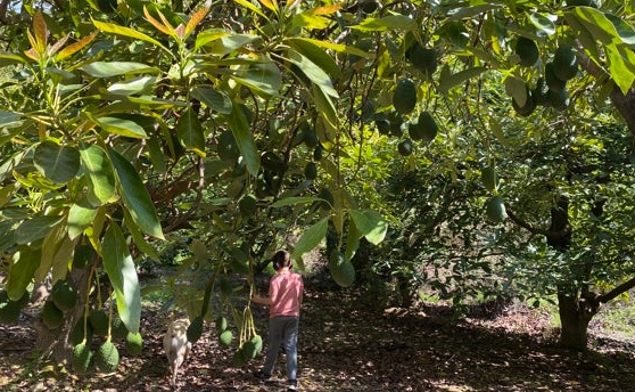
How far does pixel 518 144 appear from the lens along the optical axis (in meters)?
4.65

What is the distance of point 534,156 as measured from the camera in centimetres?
535

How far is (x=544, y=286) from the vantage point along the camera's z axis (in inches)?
212

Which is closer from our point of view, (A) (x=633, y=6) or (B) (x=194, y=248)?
(A) (x=633, y=6)

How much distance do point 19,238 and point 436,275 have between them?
18.4 feet

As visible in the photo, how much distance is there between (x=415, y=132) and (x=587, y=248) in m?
4.48

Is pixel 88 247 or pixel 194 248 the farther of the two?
pixel 194 248

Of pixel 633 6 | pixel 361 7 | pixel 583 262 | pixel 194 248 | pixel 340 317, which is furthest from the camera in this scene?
pixel 340 317

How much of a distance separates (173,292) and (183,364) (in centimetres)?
388

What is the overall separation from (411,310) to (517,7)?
800 cm

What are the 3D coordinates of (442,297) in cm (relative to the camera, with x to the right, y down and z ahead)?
(121, 99, 618)

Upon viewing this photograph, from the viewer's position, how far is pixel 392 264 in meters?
6.54

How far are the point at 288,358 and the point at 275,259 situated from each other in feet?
3.17

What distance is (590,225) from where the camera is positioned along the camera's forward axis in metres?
5.89

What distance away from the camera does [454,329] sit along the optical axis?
7.91m

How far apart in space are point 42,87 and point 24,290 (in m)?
0.50

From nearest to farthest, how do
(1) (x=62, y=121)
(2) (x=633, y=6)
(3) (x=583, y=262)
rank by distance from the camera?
(1) (x=62, y=121), (2) (x=633, y=6), (3) (x=583, y=262)

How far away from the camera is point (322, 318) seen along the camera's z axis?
26.9 ft

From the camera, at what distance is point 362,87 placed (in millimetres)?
2011

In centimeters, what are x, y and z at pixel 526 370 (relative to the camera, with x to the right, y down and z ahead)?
(208, 174, 633)

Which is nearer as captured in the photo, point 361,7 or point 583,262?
point 361,7

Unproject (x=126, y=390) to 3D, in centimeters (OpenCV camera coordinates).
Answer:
(-144, 147, 484)

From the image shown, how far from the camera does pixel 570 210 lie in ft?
20.1
